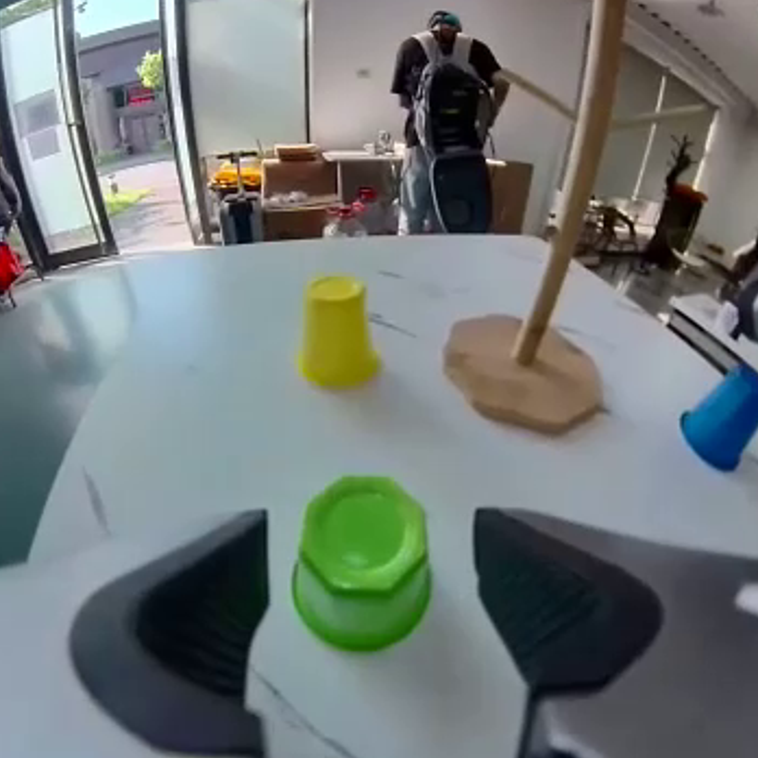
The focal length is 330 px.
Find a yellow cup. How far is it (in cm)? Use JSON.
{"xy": [338, 351], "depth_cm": 26.8}
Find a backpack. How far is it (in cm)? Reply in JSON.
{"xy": [454, 105], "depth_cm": 128.0}
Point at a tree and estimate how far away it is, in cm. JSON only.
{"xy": [153, 72], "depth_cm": 179.1}
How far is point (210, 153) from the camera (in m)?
2.221
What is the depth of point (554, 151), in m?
2.628
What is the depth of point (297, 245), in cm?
54.5
